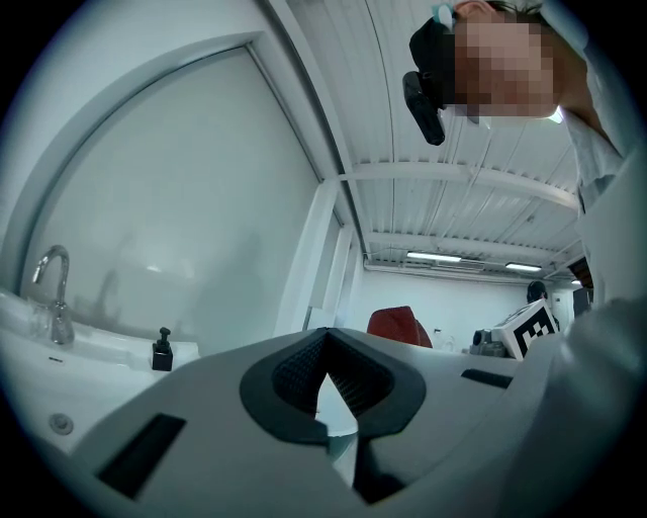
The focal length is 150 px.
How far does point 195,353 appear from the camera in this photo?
0.462 metres

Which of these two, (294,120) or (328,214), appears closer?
(294,120)

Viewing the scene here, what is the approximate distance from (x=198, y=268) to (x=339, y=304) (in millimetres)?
2836

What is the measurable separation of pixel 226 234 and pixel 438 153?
7.504 ft

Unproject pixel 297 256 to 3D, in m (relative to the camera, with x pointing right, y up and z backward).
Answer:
(-0.277, 0.002, -1.509)

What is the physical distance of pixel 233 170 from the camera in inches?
30.08

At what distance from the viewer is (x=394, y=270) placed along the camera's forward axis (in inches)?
174.87

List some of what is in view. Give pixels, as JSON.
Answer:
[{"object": "soap dispenser", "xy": [163, 351]}]

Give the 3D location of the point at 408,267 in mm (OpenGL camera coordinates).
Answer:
(2521, -330, -4249)

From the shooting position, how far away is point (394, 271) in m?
4.466

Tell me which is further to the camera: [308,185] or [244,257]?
[308,185]

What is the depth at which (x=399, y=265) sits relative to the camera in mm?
4402

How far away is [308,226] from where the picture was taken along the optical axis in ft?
5.348

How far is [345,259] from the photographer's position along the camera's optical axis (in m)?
2.587

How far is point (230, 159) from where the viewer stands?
73.5 cm

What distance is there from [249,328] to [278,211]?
37.02 inches

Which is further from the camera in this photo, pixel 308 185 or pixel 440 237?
pixel 440 237

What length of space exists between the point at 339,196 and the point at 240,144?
5.279 ft
